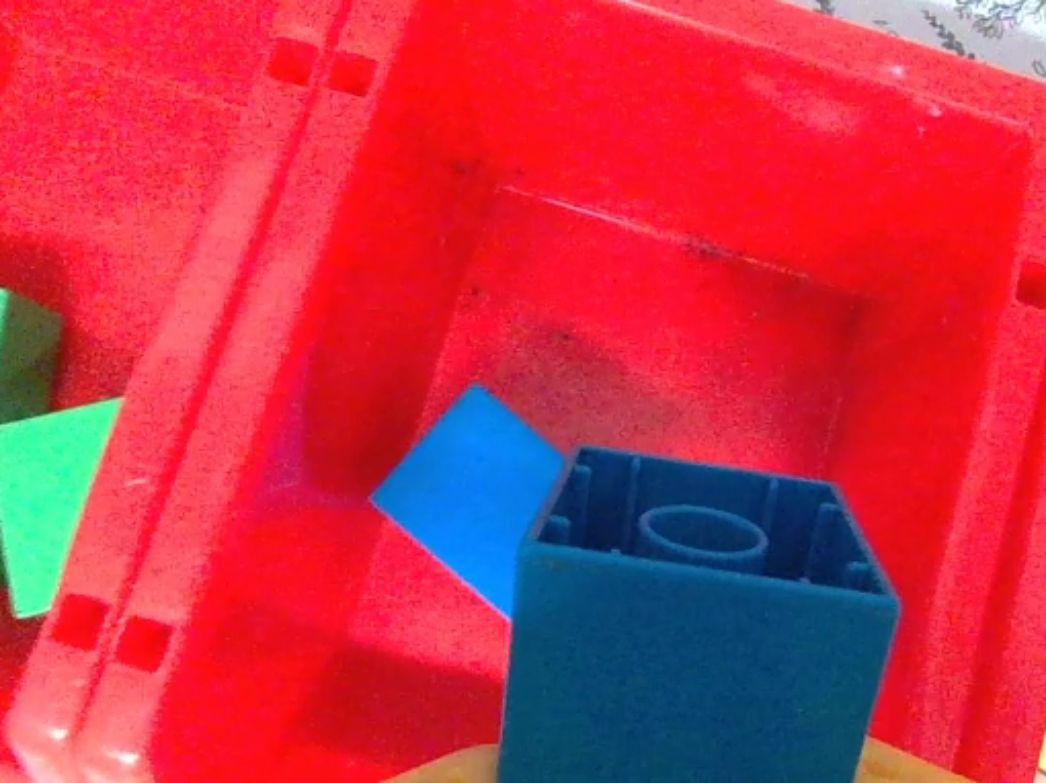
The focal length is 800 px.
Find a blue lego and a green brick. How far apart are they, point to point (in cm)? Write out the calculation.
Blue lego: at (704, 624), depth ≈ 6.6 cm
Green brick: at (44, 460), depth ≈ 15.6 cm
Difference in the image plane ≈ 12.3 cm
Depth difference = 15.6 - 6.6 = 9.0 cm
Straight-line distance = sqrt(difference in the image plane^2 + depth difference^2) = sqrt(12.3^2 + 9.0^2) = 15.2 cm
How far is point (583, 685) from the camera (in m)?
0.07
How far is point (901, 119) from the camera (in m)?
0.13
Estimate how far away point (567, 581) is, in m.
0.07
